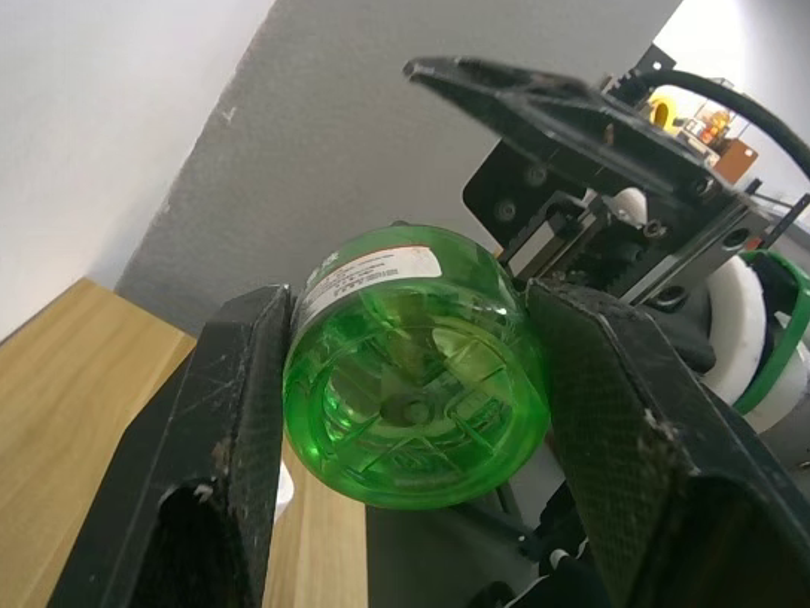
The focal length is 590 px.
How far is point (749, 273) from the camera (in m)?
0.159
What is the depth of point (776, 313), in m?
0.170
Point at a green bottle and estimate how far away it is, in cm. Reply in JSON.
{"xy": [416, 389], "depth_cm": 9.5}
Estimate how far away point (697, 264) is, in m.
0.144
